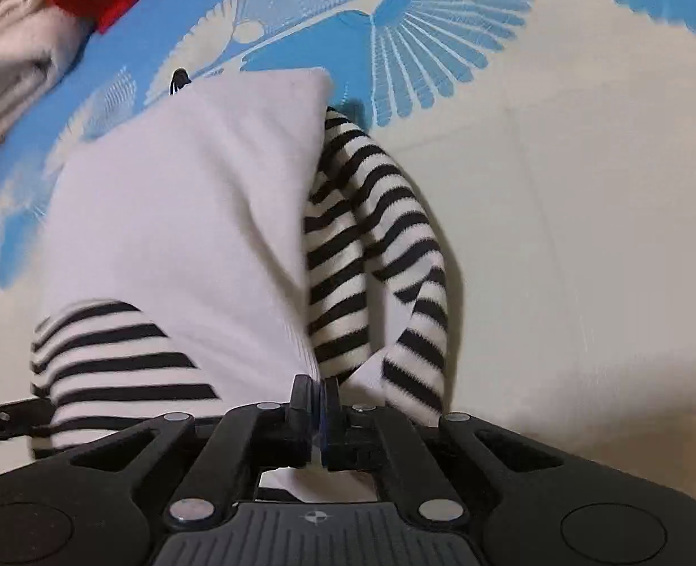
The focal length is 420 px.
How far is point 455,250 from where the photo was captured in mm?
212

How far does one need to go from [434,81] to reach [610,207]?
14.1 centimetres

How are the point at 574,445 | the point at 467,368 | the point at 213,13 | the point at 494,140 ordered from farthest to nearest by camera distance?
the point at 213,13, the point at 494,140, the point at 467,368, the point at 574,445

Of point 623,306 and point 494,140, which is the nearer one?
point 623,306

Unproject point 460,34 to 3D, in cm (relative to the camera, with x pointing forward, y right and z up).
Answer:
(25.6, 8.3, 17.7)

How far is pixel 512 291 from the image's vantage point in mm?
193

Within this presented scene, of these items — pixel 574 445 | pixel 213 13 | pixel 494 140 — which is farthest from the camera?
pixel 213 13

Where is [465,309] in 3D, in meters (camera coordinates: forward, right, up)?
(0.201, 0.058, -0.013)

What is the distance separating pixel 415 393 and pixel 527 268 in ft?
0.269

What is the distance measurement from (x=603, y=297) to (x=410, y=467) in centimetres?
15.1

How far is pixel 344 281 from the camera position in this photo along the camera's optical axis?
0.660 feet

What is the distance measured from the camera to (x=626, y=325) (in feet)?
0.535

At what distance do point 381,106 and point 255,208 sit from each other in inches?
5.30

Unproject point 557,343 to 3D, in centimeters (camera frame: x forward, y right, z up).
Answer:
(17.6, 9.7, -2.7)

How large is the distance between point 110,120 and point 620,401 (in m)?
0.603

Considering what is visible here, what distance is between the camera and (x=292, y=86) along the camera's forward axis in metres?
0.219

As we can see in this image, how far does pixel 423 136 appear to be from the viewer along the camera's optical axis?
0.242 meters

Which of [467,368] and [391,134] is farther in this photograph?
[391,134]

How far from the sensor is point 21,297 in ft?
1.518

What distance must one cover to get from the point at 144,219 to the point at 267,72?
0.374 feet

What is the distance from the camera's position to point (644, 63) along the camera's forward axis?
0.186m

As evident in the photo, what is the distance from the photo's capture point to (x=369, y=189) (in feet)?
0.702

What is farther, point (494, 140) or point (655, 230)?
point (494, 140)
